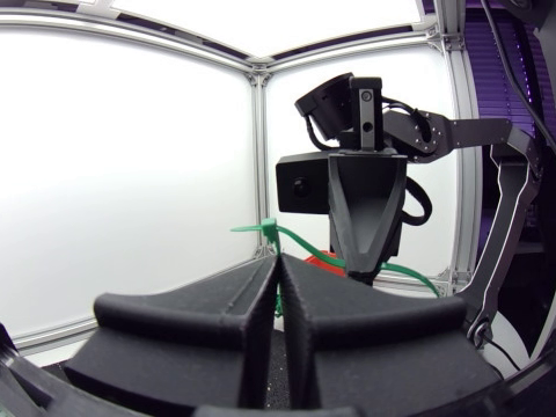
Range to point [389, 118] in cm? Leave out the unit. 23.1
Taking depth into account, what's the distance between point [411, 333] and point [484, 61] in cm? Leave out the unit. 282.9
From where this photo was taken, how far away is point [484, 61] in cm? Leave out the unit. 159.9
Give me the range from the camera to point [327, 87]. Use cm. Leave out the unit. 23.0
distance from point [86, 262] to point [289, 115] in cm? Leave out the unit. 81.3
Pick the nearer of point [86, 262] and point [190, 182]. point [86, 262]
Point [411, 333] vs point [289, 115], which is nearer the lens? point [411, 333]
distance from point [389, 118] to point [190, 182] in cm? Leave out the unit. 67.0
